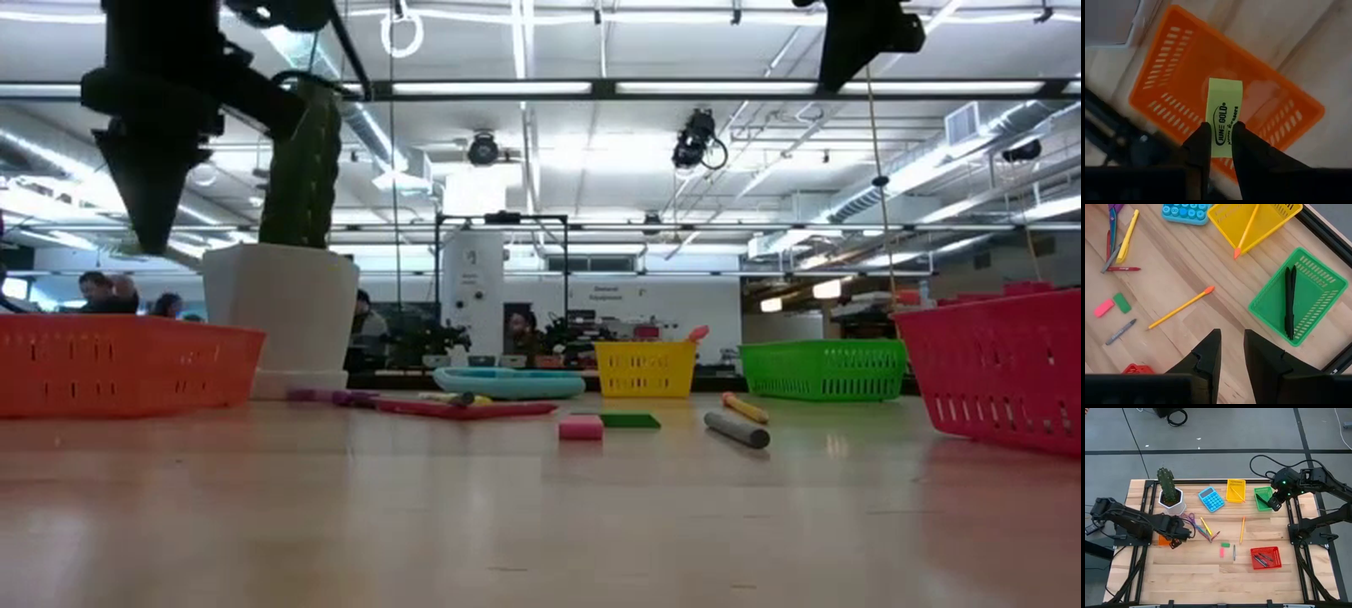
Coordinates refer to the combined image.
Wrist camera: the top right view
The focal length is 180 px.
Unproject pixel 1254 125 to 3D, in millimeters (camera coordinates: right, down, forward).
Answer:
(43, 30, 219)

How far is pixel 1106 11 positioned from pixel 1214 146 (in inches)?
5.86

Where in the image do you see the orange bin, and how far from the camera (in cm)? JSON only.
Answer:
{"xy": [1175, 66], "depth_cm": 21.0}

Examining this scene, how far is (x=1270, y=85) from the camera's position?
0.199 metres

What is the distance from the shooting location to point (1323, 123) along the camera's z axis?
0.202 meters

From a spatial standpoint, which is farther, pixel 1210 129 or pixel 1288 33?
pixel 1288 33

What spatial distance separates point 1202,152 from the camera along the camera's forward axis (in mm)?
68

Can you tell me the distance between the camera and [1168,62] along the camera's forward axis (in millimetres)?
193

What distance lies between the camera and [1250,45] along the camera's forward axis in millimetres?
193

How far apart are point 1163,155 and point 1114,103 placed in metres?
0.112

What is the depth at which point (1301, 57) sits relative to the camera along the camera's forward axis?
0.610 feet

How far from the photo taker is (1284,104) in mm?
202

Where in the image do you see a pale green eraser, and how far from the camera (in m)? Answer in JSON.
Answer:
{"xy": [1224, 118], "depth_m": 0.103}

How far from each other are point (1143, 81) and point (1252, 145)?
13.8 centimetres

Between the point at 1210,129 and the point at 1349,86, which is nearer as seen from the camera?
the point at 1210,129

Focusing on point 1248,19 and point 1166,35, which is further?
point 1248,19

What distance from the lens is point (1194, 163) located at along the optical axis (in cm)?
6.0

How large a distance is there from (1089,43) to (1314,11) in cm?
20.7

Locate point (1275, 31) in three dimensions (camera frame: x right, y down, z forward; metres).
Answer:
(0.056, -0.069, 0.183)
